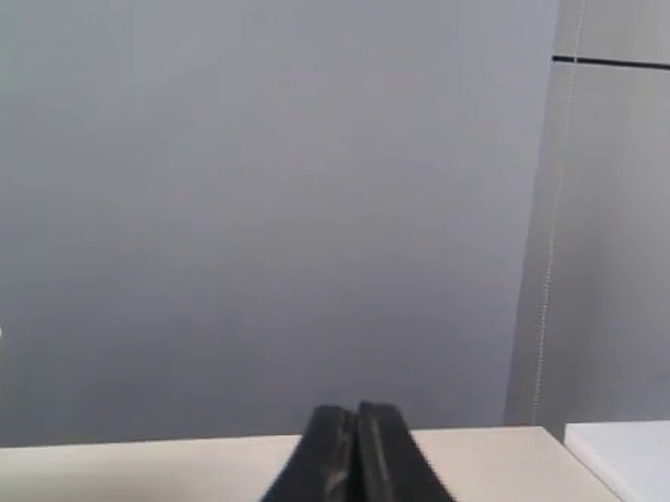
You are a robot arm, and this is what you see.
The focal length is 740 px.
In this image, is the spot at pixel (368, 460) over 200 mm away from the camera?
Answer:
no
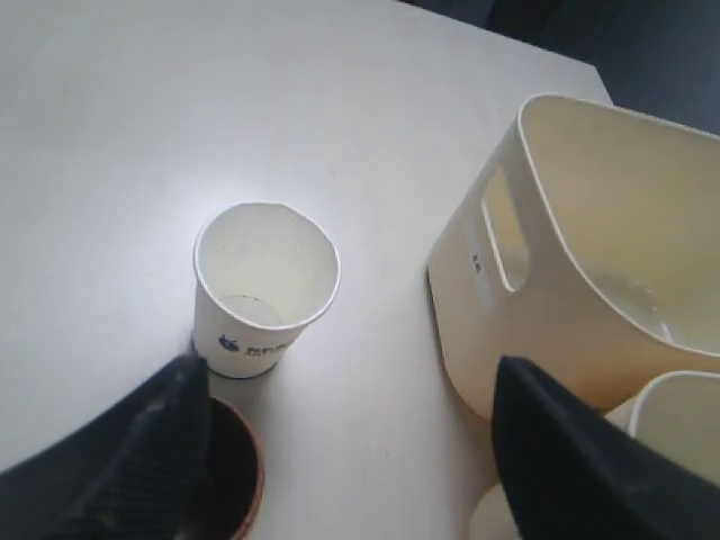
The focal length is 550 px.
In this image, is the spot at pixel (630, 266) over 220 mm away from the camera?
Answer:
yes
